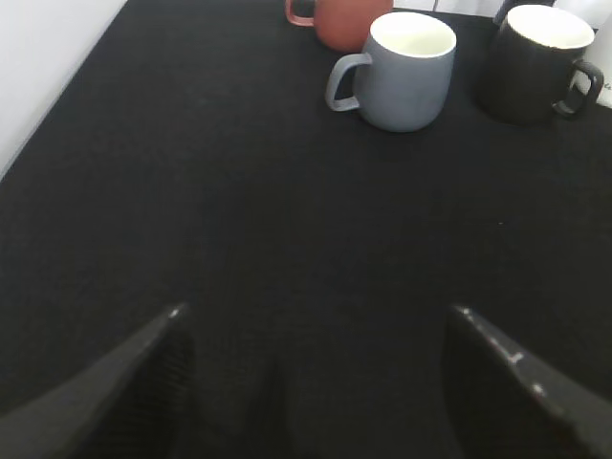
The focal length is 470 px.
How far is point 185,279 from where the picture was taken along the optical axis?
32.5cm

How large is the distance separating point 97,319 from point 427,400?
0.693 ft

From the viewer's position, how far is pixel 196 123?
1.424ft

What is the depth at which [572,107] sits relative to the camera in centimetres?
49.6

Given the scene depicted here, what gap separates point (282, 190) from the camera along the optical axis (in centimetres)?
38.7

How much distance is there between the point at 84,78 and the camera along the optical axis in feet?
1.524

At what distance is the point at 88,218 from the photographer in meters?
0.353

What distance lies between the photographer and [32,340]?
11.38 inches

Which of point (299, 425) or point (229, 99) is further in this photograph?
point (229, 99)

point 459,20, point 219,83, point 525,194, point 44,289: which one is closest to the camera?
point 44,289

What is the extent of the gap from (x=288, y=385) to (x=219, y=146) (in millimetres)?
220

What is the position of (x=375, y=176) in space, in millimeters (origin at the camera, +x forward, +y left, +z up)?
(406, -60, 32)

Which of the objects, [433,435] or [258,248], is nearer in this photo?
[433,435]

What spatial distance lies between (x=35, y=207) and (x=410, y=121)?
32.0 cm

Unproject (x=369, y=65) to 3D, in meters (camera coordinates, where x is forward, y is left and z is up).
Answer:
(0.417, -0.056, 0.131)

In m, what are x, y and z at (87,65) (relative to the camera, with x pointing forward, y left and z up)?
(0.480, 0.221, 0.150)

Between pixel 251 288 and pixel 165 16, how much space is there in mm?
385

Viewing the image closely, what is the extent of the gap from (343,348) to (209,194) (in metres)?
0.163

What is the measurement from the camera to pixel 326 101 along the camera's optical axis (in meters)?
0.471

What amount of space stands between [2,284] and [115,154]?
0.136 metres

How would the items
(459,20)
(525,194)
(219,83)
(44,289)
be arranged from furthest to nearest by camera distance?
(459,20)
(219,83)
(525,194)
(44,289)

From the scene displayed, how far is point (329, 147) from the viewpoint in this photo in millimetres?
426

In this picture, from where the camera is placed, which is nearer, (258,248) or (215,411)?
(215,411)
